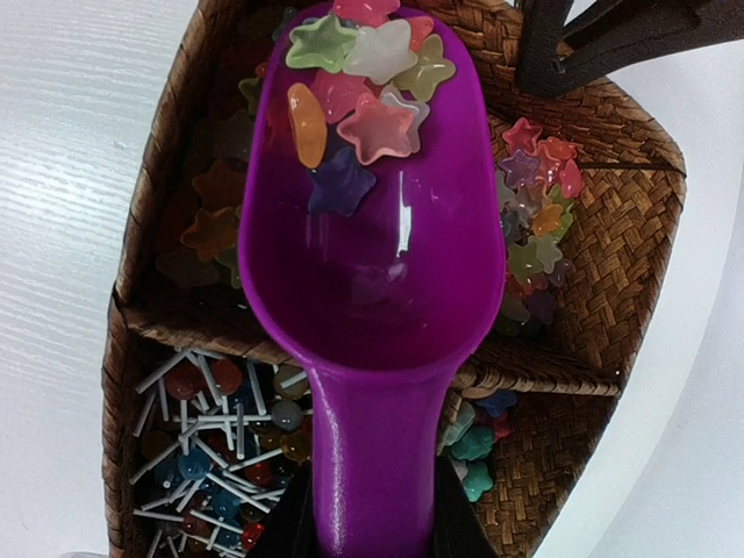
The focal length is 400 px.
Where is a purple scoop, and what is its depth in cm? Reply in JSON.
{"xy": [380, 297], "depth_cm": 10.1}
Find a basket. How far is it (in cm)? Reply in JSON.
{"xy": [619, 217], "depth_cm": 16.9}
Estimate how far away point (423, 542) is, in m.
0.06
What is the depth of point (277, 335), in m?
0.07
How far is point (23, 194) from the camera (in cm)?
12.4
